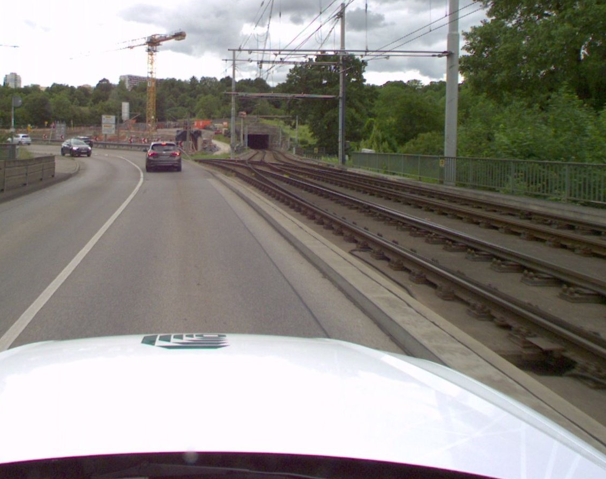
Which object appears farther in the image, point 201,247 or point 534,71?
point 534,71

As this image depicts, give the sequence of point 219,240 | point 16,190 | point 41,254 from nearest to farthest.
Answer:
point 41,254, point 219,240, point 16,190

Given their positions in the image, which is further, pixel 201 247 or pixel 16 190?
pixel 16 190

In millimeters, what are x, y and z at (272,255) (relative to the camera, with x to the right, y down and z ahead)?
(-454, 202, 7064)

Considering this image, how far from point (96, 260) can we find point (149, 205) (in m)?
5.58

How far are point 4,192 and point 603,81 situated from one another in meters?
37.0

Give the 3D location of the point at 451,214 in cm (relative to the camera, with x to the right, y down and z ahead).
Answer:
(301, -62, 1232)

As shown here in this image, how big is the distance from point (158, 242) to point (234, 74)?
50283mm

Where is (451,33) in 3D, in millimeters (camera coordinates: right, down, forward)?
(5452, -7693, 20411)

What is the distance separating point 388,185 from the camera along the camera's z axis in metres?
19.5

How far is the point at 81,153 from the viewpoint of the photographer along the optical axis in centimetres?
4130

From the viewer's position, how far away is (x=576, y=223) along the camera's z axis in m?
11.3

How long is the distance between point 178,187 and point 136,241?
30.8 ft

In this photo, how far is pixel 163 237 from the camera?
8134 millimetres

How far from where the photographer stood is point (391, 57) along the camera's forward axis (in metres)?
20.5

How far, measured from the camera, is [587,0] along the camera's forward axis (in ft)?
110

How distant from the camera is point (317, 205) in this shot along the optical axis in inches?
486

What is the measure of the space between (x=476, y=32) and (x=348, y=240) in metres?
33.6

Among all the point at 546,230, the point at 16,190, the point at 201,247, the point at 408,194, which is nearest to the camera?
the point at 201,247

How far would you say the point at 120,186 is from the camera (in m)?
16.8

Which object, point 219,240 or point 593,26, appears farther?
point 593,26

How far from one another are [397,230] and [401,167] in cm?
1542

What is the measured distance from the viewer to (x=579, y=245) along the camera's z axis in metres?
8.92
